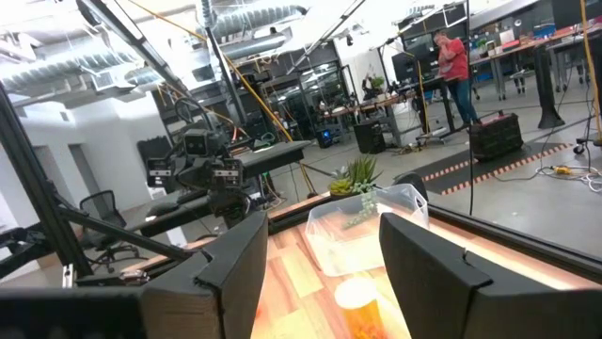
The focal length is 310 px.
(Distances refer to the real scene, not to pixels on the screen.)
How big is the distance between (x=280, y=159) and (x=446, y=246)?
3.906 ft

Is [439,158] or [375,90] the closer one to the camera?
[439,158]

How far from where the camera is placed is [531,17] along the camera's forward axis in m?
4.293

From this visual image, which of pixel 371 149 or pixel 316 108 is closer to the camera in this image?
pixel 371 149

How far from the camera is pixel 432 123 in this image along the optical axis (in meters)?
4.791

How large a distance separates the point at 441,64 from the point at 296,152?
3.529 metres

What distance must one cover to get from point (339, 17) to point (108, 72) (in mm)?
3814

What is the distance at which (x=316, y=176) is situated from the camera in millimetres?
4215

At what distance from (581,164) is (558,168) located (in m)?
0.171

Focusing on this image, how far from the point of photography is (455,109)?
185.66 inches

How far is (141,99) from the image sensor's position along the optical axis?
16.048 feet

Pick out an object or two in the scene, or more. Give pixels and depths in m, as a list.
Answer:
- person [453,56]: 3.891 m

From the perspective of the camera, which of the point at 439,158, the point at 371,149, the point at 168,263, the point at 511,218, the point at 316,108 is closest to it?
the point at 168,263

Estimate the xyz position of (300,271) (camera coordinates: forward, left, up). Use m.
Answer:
(0.551, -0.003, -0.183)

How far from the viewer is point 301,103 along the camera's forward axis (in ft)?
17.594

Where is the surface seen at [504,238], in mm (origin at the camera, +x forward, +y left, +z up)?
(437, -299, -99)

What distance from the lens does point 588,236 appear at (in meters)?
1.641

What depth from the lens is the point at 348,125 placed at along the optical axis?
5.428 meters
